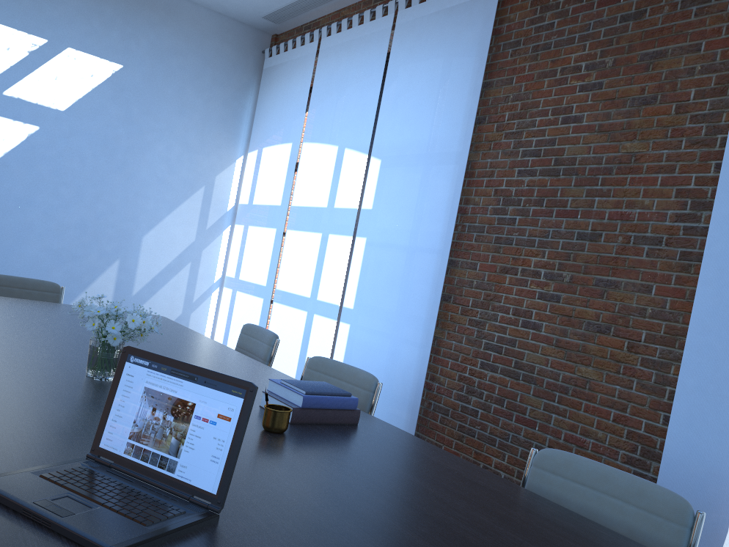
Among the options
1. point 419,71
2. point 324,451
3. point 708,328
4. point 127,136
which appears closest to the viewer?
point 324,451

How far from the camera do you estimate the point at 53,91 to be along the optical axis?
6599 mm

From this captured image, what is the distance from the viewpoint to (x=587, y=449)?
3658 millimetres

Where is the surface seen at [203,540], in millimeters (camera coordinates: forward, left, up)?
(1194, 300, -498)

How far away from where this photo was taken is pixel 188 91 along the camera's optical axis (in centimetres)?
739

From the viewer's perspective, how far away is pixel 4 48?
6.32 metres

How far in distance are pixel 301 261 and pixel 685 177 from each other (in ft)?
12.3

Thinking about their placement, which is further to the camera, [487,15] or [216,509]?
[487,15]

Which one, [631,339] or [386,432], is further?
[631,339]

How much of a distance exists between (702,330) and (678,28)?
5.56 ft

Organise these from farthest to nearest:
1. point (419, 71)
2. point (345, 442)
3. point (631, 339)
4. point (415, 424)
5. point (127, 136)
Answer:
point (127, 136), point (419, 71), point (415, 424), point (631, 339), point (345, 442)

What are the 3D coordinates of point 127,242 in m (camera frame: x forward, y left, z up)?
(7.16, 2.60, 0.34)

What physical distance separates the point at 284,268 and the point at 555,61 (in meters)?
3.38

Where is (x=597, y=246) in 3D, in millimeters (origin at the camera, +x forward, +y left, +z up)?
(3829, -1369, 161)

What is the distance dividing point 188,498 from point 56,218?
6177 millimetres

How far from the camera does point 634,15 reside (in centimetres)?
389

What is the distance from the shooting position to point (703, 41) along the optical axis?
3.51 meters

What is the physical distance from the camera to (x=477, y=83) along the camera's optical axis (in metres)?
4.76

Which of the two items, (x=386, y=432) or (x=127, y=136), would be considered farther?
(x=127, y=136)

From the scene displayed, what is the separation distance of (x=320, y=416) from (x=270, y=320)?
4499 mm

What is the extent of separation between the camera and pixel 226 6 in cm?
727

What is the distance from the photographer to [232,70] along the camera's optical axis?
7.66 metres

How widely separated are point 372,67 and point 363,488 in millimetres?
4874
